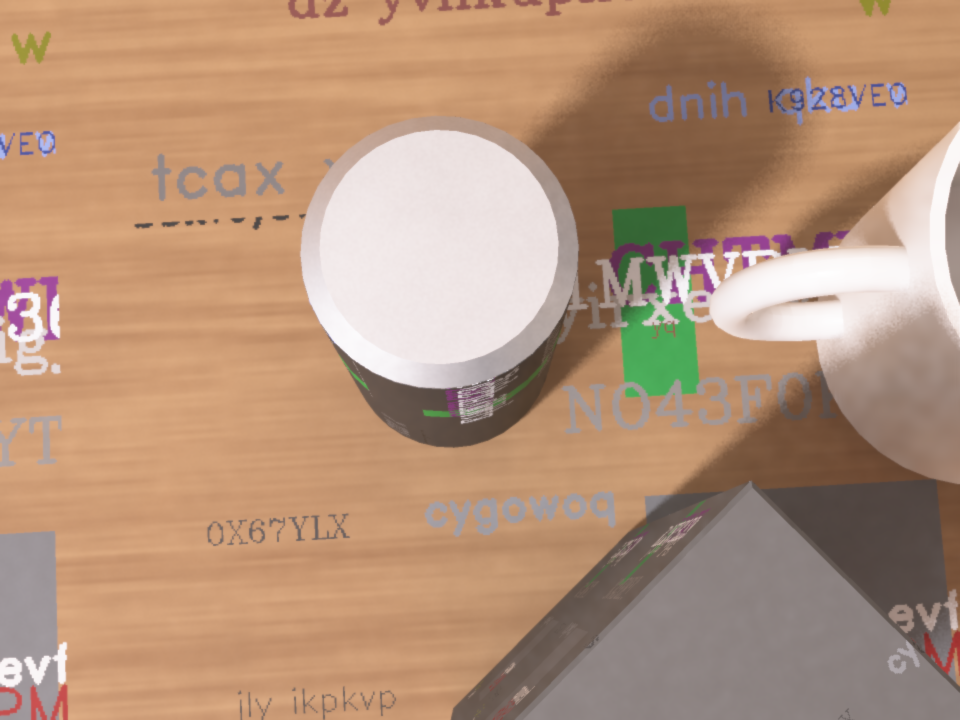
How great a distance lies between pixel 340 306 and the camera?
305 mm

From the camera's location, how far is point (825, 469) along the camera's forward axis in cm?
43.5

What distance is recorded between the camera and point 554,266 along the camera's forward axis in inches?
12.04

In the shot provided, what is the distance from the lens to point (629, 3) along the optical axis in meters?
0.453

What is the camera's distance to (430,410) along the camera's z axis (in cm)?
34.5

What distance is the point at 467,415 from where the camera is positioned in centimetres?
35.7

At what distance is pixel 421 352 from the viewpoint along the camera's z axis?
30.4 cm

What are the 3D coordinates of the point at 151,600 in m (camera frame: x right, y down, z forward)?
(-0.087, 0.063, 0.430)

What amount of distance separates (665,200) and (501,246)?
148mm

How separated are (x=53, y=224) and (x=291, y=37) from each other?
83 mm

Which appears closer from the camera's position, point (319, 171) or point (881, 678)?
point (881, 678)

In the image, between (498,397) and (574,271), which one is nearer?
(574,271)

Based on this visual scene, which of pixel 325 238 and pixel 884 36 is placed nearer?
pixel 325 238

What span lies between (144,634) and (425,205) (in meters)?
0.176

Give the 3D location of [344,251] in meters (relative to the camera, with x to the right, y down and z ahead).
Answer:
(-0.025, -0.020, 0.306)

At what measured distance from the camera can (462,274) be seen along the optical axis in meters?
0.306
